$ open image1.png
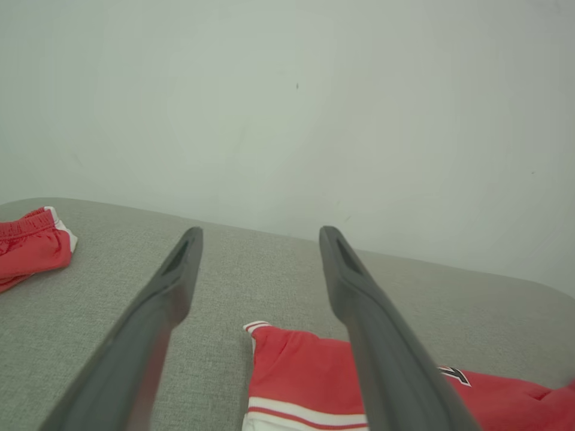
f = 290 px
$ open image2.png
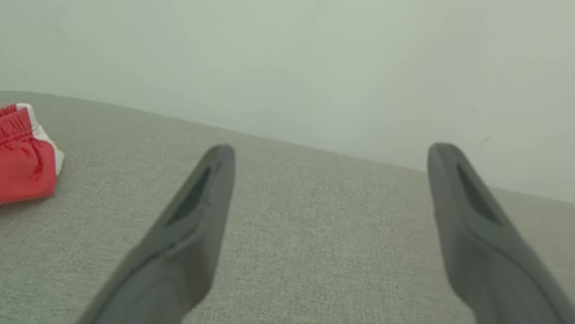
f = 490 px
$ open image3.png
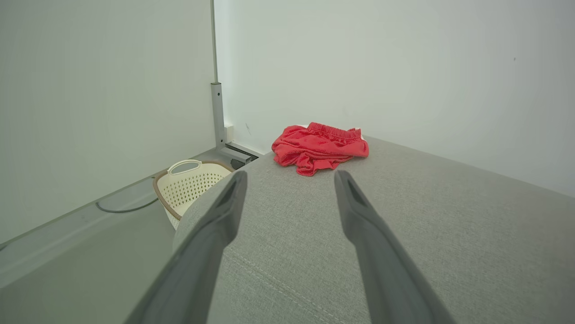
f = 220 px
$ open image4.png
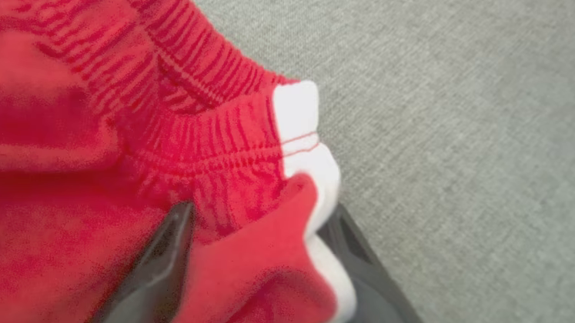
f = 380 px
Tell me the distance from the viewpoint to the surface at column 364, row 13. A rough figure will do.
153 mm
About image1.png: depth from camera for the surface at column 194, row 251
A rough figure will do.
93 mm
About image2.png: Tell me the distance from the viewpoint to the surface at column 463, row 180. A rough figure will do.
94 mm
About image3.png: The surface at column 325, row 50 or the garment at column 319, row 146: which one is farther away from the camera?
The surface at column 325, row 50
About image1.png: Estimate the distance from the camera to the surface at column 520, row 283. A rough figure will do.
592 mm
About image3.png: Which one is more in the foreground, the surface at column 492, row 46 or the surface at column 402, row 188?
The surface at column 402, row 188
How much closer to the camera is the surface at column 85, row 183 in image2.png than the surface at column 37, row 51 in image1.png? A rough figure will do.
114 mm
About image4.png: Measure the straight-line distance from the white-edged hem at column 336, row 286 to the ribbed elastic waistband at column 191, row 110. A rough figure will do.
70 mm
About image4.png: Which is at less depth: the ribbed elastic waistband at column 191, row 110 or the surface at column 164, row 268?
The surface at column 164, row 268
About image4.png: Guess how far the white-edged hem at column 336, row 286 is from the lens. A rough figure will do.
76 mm
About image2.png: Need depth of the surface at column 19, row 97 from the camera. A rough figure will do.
527 mm
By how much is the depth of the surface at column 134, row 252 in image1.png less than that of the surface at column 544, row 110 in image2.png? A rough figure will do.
298 mm
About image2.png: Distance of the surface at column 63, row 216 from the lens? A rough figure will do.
325 mm
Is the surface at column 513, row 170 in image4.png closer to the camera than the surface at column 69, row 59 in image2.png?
Yes
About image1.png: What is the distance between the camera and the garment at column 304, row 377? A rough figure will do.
215 mm
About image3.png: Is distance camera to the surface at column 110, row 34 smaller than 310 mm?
No
